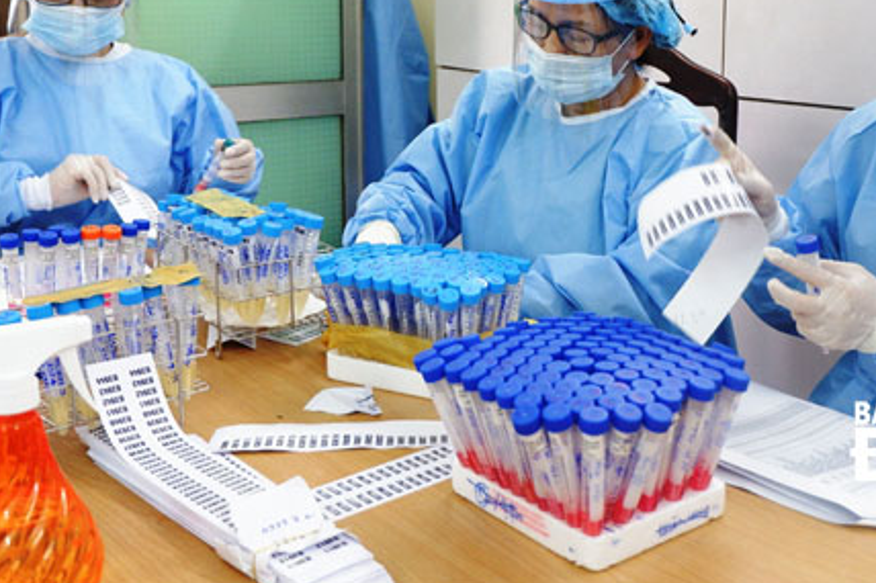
- the bundle of test tubes at [588, 412] observed depth: 1.1 m
- nearer of the latex glove at [846, 305] and the small white box at [580, 541]: the small white box
- lens-to-point at [590, 211] distance: 1.7 m
- nearer to lens (the point at [115, 391] / the point at [217, 320]): the point at [115, 391]
- lens-to-point at [447, 170] distance: 1.9 m
- d(the latex glove at [846, 305], the point at [590, 211]): 0.5 m
